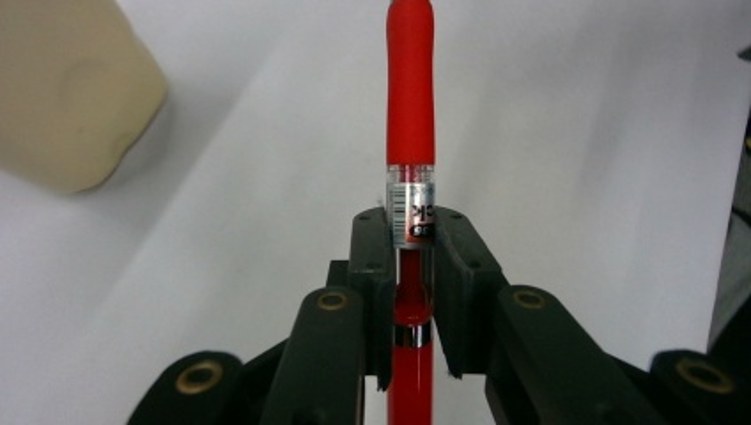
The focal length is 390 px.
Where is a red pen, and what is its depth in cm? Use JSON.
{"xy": [410, 128], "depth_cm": 10.2}
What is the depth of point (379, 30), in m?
0.236
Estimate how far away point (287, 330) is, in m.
0.177
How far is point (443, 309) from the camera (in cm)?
8.9
